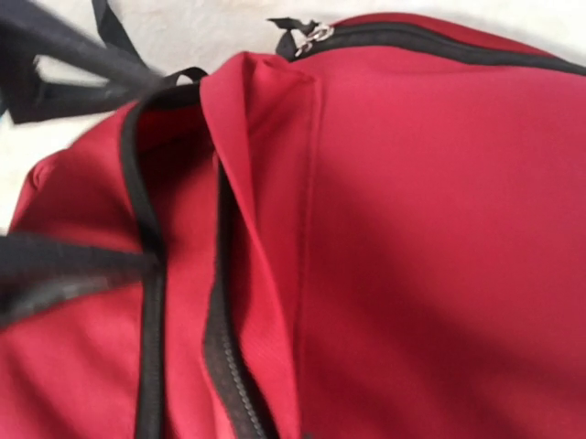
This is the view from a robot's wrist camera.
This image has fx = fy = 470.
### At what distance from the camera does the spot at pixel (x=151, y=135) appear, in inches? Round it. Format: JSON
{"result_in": 7}

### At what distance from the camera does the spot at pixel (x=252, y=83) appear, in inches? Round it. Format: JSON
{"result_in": 7}

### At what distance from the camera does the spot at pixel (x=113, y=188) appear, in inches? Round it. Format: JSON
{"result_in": 6}

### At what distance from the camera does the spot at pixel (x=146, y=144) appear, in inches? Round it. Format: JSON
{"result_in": 7}

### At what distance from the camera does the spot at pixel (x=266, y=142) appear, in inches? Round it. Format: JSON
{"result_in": 7}

